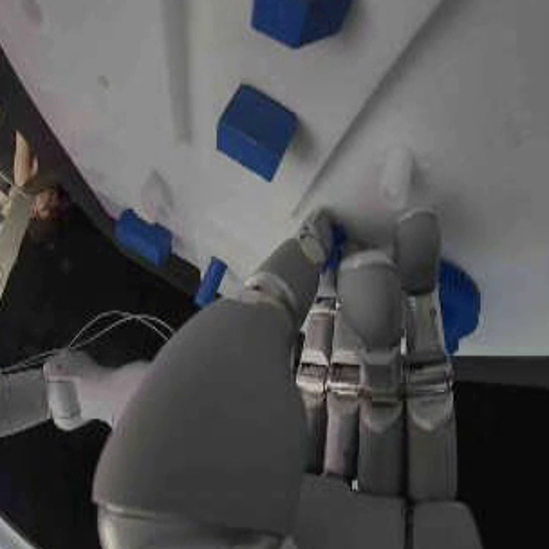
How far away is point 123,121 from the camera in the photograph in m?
0.12

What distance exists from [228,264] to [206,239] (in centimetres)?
2.8

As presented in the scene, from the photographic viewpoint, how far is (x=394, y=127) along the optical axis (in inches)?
2.76

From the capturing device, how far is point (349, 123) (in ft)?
0.23

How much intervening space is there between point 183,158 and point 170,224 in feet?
0.38

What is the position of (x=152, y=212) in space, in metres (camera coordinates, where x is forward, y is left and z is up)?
(0.182, 0.098, 0.043)

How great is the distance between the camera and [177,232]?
24.6 cm

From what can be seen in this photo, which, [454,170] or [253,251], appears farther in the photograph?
[253,251]

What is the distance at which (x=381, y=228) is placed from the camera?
0.365ft

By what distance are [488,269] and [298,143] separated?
0.10 meters

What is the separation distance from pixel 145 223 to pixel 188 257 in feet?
0.25

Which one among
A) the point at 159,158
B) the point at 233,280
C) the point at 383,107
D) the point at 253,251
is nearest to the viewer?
the point at 383,107

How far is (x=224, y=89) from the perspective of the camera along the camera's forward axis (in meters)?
0.08

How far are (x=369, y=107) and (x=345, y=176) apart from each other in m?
0.03

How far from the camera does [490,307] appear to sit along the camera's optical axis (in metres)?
0.10

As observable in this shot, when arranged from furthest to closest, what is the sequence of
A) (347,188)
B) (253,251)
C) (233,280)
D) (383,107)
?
1. (233,280)
2. (253,251)
3. (347,188)
4. (383,107)

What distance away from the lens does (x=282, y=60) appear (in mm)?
62

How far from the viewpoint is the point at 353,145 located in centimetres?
8.4

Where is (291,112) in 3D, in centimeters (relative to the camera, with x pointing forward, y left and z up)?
(7.6, -0.6, 4.3)

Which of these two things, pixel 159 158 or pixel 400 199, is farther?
pixel 159 158

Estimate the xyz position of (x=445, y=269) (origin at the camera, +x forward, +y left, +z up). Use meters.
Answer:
(0.099, -0.081, 0.005)

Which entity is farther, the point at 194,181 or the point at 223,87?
the point at 194,181
